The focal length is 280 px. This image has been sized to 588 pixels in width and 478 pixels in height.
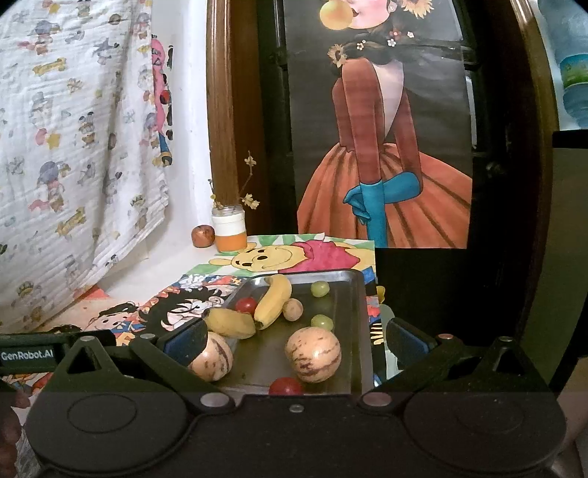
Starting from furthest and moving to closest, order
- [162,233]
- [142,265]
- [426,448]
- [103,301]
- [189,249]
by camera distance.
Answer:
[189,249]
[162,233]
[142,265]
[103,301]
[426,448]

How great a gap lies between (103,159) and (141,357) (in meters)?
0.519

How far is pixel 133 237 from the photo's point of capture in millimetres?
515

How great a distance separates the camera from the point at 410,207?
0.840 m

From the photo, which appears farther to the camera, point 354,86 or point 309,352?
point 354,86

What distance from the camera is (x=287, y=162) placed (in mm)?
902

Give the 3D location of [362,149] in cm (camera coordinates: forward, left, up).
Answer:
(82.9, -21.5, 28.4)

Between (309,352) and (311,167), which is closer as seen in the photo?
(309,352)

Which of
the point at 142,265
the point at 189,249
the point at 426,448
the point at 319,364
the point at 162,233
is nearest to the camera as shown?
the point at 426,448

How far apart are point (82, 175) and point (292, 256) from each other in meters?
0.461

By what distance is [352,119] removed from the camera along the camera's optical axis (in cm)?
81.0

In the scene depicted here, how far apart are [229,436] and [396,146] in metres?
0.891

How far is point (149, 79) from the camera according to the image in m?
0.509

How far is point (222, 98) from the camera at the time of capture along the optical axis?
673mm

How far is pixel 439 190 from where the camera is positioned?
799 millimetres

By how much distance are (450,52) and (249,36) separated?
2.195ft

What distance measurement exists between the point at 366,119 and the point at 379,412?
884mm

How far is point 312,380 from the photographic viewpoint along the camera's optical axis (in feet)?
0.729

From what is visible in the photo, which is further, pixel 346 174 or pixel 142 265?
pixel 346 174

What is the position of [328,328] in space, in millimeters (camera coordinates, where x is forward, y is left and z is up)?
(308, -39, -103)

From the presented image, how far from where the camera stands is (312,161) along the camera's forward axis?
34.65 inches

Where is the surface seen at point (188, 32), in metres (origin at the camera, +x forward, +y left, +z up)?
(0.622, 0.317, 0.630)

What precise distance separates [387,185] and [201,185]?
1.877 ft
